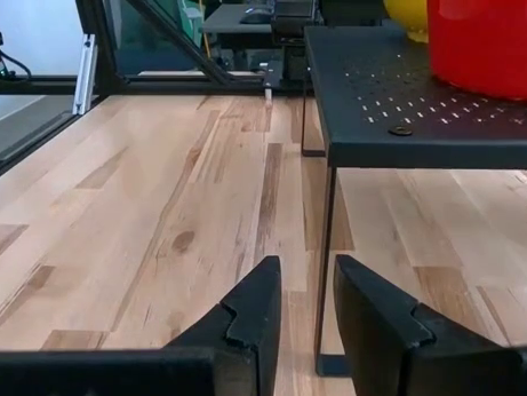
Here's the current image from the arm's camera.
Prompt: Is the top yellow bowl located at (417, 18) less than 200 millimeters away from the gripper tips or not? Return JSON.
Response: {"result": false}

